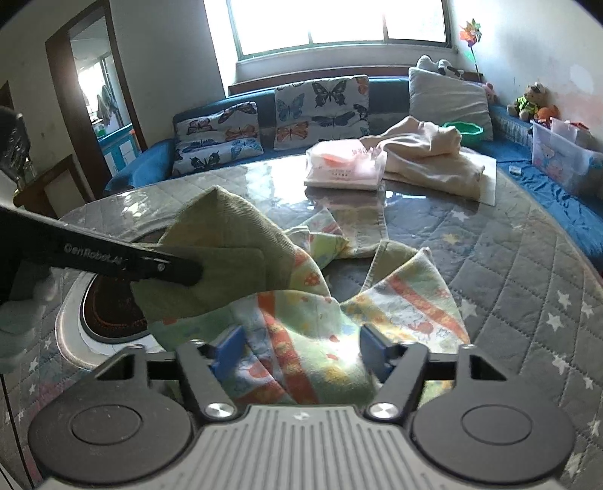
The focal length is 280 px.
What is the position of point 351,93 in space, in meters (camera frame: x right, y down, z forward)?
(0.308, -1.046, 1.514)

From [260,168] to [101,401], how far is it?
1.790ft

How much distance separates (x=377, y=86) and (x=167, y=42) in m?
1.55

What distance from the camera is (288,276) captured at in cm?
19.8

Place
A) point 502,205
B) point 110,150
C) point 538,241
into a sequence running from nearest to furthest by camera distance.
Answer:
1. point 538,241
2. point 502,205
3. point 110,150

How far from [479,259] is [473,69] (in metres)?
2.50

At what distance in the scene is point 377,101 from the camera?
157.6 centimetres

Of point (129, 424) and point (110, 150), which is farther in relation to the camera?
point (110, 150)

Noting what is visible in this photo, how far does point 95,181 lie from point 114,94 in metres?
1.90

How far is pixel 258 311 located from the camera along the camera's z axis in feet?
0.57

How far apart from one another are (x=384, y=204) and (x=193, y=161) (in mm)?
1518

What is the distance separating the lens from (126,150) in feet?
9.40

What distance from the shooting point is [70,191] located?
6.943 ft

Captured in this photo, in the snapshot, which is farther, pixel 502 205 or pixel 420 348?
pixel 502 205

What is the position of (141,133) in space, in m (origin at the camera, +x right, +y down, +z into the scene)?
(-1.315, -1.044, 1.848)

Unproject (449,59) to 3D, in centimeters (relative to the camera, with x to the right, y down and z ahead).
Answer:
(139.8, -190.2, 185.5)

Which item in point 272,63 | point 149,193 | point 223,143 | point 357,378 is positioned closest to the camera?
point 357,378

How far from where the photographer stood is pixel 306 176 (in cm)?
43.4

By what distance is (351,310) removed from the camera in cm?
22.0

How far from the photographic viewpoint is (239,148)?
5.176ft

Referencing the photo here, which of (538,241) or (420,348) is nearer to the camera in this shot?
(420,348)

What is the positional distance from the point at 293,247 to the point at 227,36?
101.65 inches

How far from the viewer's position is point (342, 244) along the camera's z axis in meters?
0.29
